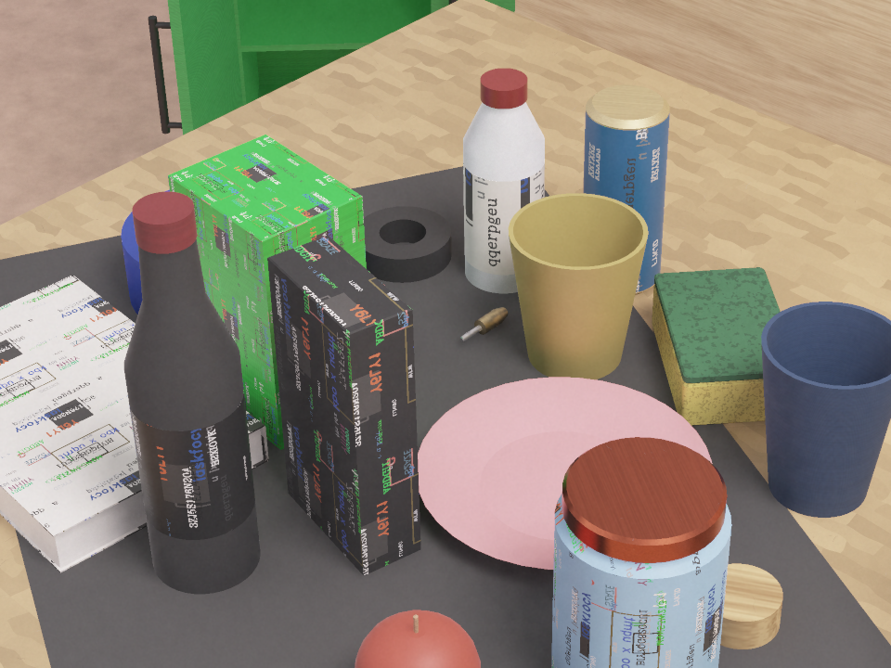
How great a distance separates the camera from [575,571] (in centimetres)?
90.9

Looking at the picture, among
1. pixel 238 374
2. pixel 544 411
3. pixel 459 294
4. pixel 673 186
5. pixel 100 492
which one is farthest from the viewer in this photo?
pixel 673 186

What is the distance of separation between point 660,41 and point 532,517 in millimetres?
632

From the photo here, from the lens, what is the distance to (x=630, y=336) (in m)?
1.23

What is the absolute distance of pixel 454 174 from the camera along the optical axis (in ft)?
4.56

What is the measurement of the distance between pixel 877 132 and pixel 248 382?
0.59 m

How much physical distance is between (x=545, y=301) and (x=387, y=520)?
18.8cm

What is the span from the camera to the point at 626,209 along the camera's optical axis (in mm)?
1175

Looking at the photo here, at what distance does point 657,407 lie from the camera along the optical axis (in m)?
1.14

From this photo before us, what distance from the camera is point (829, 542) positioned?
3.499ft

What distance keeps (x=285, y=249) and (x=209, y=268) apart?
2.79 inches

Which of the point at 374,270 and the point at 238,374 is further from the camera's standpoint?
the point at 374,270

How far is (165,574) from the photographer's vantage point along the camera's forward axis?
1.04 m

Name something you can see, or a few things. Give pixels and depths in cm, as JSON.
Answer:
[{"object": "plug", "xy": [486, 323], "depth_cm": 122.5}, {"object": "cup", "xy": [576, 300], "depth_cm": 113.9}]

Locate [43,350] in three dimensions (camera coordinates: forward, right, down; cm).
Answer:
(117.9, -24.9, 1.0)

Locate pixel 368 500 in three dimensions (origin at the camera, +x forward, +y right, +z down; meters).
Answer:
(1.021, -0.042, 0.089)

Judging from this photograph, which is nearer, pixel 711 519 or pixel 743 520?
pixel 711 519

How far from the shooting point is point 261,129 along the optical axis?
1448mm
